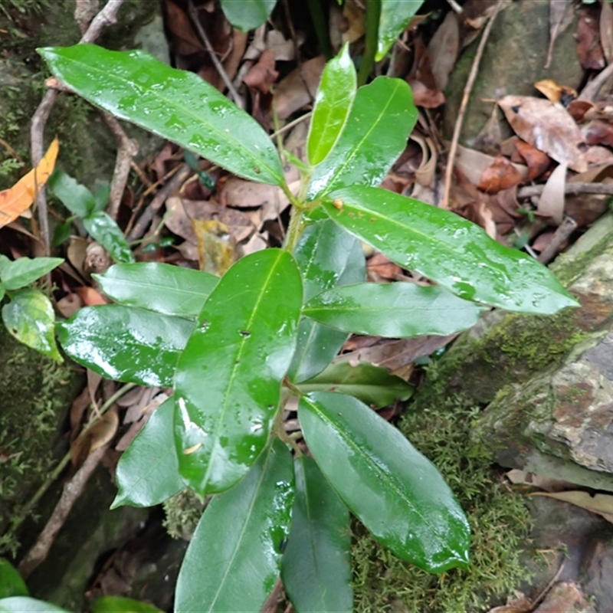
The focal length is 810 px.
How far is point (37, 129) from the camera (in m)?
0.467
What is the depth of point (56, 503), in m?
0.497
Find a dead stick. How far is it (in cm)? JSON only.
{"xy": [60, 513], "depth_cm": 48.5}
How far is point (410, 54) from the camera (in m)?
0.545
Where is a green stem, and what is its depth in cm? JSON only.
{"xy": [62, 464], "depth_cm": 49.4}
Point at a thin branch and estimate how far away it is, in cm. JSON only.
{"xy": [119, 163], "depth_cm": 50.8}
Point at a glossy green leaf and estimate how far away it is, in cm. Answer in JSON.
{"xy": [447, 250], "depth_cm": 32.7}
